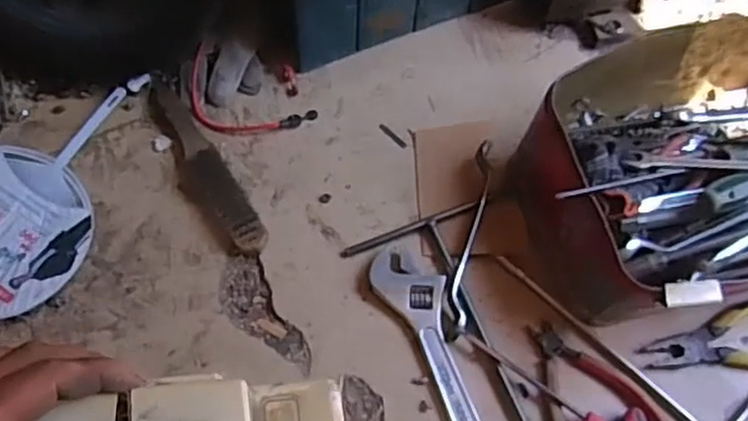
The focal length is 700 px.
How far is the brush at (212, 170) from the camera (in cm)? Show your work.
Opposite edges: (150, 90), (259, 254)
Actual size across the view ≈ 22.6 cm
Size in pixels = √((259 − 150)² + (254 − 90)²) = 197 px
Distance = focal length × actual size / size in pixels = 700 × 22.6 / 197 = 80.3 cm
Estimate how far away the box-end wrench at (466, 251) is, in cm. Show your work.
Opposite edges: (485, 140), (451, 341)
Actual size across the view ≈ 21.4 cm
Size in pixels = √((485 − 451)² + (341 − 140)²) = 204 px
Distance = focal length × actual size / size in pixels = 700 × 21.4 / 204 = 73.4 cm
